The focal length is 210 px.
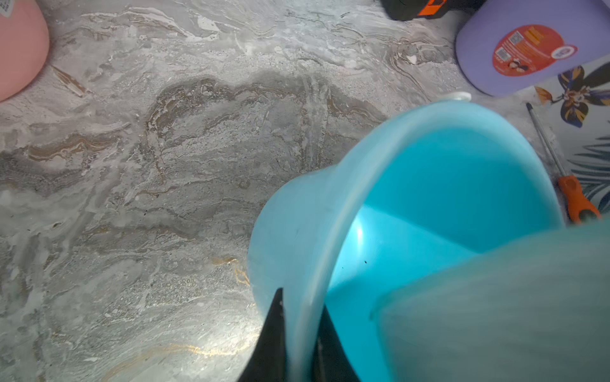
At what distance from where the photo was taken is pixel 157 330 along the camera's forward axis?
0.216 metres

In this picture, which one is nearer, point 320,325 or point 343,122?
point 320,325

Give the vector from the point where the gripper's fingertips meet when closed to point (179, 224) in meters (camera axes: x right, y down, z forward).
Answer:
(-0.132, -0.007, 0.137)

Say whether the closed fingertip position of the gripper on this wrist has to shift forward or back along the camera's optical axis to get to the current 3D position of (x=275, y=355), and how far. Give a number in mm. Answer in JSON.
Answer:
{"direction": "back", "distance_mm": 36}

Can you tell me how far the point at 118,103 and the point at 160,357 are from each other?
249 millimetres

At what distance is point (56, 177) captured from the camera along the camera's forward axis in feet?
0.708

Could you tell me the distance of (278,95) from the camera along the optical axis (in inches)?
10.76

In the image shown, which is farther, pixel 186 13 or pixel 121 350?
pixel 186 13

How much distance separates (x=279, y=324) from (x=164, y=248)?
0.212m

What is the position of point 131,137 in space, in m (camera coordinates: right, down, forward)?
(-0.183, -0.044, 0.230)

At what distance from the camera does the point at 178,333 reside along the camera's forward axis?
0.718 ft

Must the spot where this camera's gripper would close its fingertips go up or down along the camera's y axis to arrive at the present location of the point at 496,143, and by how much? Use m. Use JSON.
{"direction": "up", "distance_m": 0.067}

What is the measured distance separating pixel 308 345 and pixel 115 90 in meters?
0.295

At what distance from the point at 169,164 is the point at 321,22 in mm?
262

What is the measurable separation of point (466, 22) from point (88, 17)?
0.527 m

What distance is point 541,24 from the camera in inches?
10.59

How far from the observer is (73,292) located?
0.207 m

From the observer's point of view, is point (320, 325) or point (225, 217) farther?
point (225, 217)

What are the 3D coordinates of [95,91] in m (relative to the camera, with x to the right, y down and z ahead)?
(-0.218, -0.089, 0.226)

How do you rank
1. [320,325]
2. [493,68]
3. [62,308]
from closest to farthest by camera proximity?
1. [320,325]
2. [62,308]
3. [493,68]

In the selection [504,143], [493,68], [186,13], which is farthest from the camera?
[493,68]

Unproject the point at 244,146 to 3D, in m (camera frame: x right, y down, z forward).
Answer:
(-0.068, -0.039, 0.259)

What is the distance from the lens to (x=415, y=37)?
13.49 inches

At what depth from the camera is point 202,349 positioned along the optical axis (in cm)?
22.1

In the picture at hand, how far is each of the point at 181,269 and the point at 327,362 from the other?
0.719ft

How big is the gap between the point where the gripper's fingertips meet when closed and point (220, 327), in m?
0.184

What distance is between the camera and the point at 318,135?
0.934 feet
